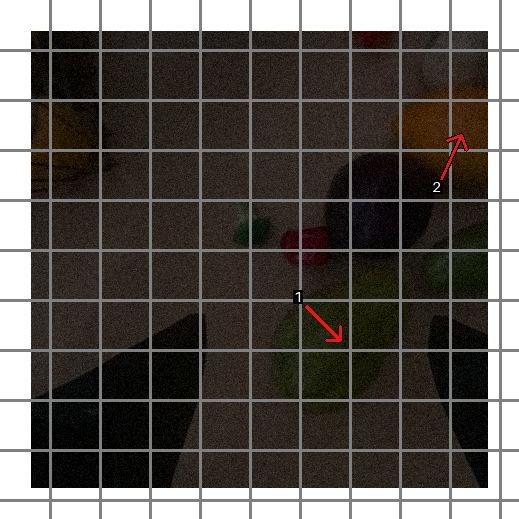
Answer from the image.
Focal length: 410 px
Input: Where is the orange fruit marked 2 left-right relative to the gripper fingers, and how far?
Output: Something like 10.1 centimetres right.
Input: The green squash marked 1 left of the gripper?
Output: No
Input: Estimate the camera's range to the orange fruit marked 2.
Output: I'd estimate 23.5 centimetres.
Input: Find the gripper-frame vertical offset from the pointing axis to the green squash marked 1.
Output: 6.7 centimetres down in the tool frame.
